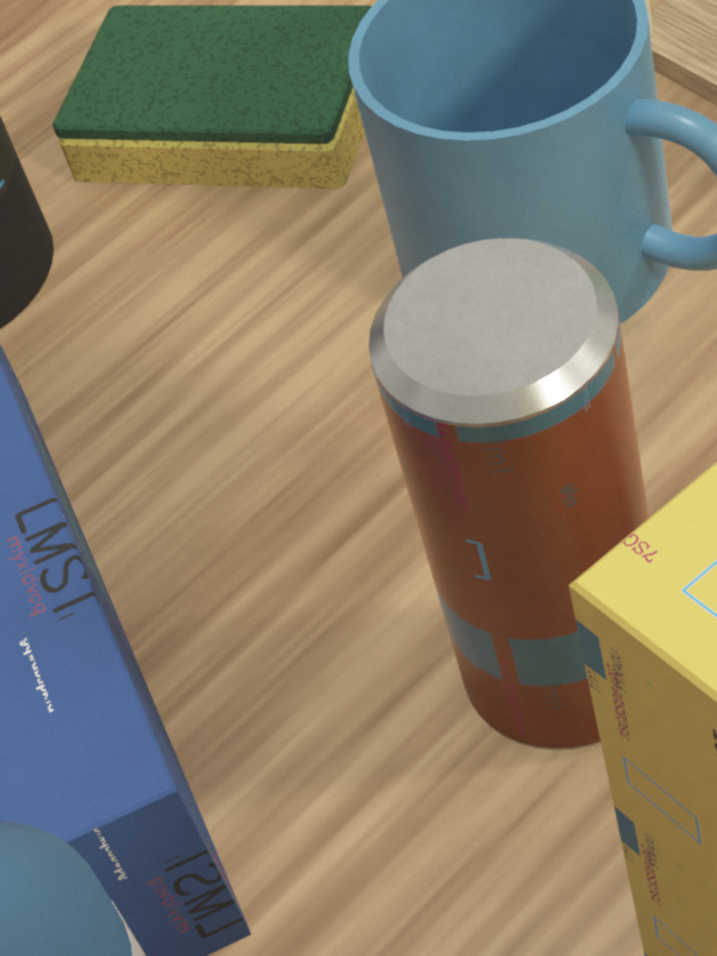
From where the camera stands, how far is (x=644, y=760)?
0.30 metres

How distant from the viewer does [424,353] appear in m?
0.42

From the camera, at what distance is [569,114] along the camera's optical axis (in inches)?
21.10

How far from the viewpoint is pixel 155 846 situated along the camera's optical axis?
455 millimetres

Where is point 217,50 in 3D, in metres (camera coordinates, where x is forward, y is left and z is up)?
(0.678, 0.047, 0.142)

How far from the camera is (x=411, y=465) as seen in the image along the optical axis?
0.44 meters

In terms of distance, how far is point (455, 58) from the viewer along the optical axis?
61.2 cm

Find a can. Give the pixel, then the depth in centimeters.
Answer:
(513, 463), 42.2 centimeters

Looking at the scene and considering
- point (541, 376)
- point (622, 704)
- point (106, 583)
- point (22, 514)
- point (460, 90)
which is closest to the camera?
point (622, 704)

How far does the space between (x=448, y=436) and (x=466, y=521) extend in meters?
0.03

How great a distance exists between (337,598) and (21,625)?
106 millimetres

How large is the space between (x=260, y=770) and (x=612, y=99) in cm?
20.0

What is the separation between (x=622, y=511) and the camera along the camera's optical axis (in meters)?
0.45

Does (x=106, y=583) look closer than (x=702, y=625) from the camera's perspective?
No

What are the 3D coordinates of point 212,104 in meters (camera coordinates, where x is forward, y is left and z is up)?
(0.660, 0.047, 0.121)

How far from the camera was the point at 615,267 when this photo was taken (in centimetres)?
58.3

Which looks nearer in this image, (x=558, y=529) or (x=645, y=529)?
(x=645, y=529)

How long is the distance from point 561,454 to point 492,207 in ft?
0.49
